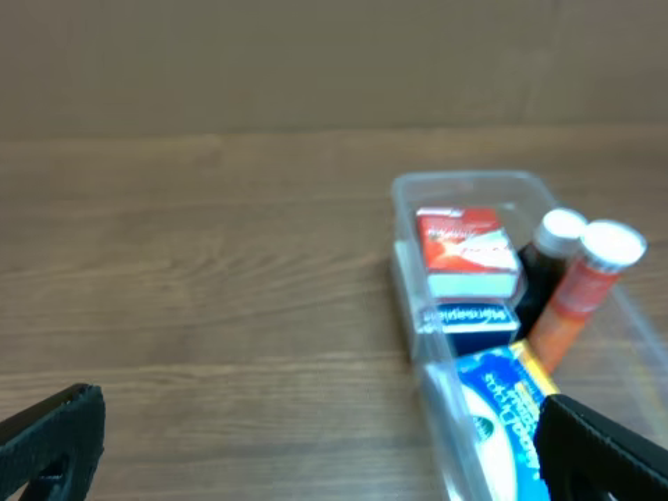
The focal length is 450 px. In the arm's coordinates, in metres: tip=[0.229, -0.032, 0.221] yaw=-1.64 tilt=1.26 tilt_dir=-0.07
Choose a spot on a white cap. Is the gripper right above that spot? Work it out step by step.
White cap: pixel (557, 234)
Where the gripper would land: below the image
Offset right in the image ≈ 0.170 m
Offset up in the image ≈ 0.193 m
Image right, in the arm's axes = (cos(yaw), sin(yaw)) = (cos(-1.64), sin(-1.64)) = (-0.069, -0.998)
Image up, in the arm's axes = (-sin(yaw), cos(yaw)) = (0.998, -0.069)
Move = offset right × image right + offset up × image up = 0.170 × (-0.069, -0.998) + 0.193 × (0.998, -0.069) = (0.181, -0.183) m
New position = tip + move = (0.229, -0.032) + (0.181, -0.183) = (0.410, -0.215) m
Length of the move = √(0.181² + (-0.183)²) = 0.257 m
Lined up (within 0.02 m)? 0.257 ≥ 0.02, so no
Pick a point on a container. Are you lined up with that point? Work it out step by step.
Container: pixel (618, 373)
Where the gripper would land: below the image
Offset right in the image ≈ 0.250 m
Offset up in the image ≈ 0.153 m
Image right, in the arm's axes = (cos(yaw), sin(yaw)) = (cos(-1.64), sin(-1.64)) = (-0.069, -0.998)
Image up, in the arm's axes = (-sin(yaw), cos(yaw)) = (0.998, -0.069)
Move = offset right × image right + offset up × image up = 0.250 × (-0.069, -0.998) + 0.153 × (0.998, -0.069) = (0.135, -0.260) m
New position = tip + move = (0.229, -0.032) + (0.135, -0.260) = (0.364, -0.292) m
Length of the move = √(0.135² + (-0.260)²) = 0.293 m
Lined up (within 0.02 m)? 0.293 ≥ 0.02, so no
